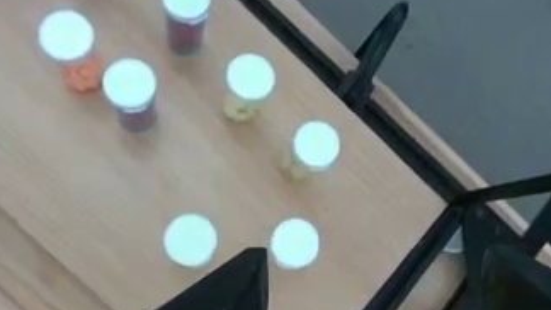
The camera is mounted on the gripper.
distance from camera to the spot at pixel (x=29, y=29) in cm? 35.3
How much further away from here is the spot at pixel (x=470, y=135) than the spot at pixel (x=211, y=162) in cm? 104.3
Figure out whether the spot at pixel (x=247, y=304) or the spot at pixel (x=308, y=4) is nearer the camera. spot at pixel (x=247, y=304)
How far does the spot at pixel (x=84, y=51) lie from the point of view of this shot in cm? 29.2
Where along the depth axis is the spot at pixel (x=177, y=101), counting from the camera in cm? 35.9
